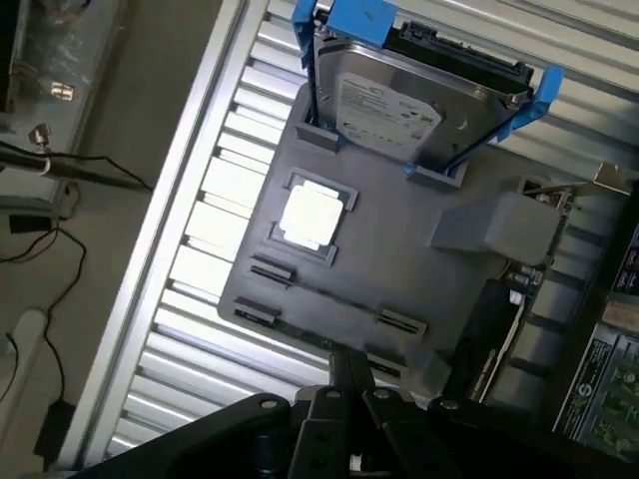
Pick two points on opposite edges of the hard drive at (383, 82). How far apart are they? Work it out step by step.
Actual span: about 9.9 cm
Endpoints: (314, 56), (498, 126)
Apparent span = sqrt((498 - 314)^2 + (126 - 56)^2) = 197 px
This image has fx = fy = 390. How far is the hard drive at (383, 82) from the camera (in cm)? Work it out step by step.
Depth = focal length * actual span / apparent span = 390 * 9.9 / 197 = 19.6 cm
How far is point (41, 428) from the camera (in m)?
1.21
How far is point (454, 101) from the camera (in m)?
0.19
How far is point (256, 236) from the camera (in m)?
0.32
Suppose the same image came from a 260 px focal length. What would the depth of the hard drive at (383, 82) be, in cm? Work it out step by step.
Depth = focal length * actual span / apparent span = 260 * 9.9 / 197 = 13.1 cm
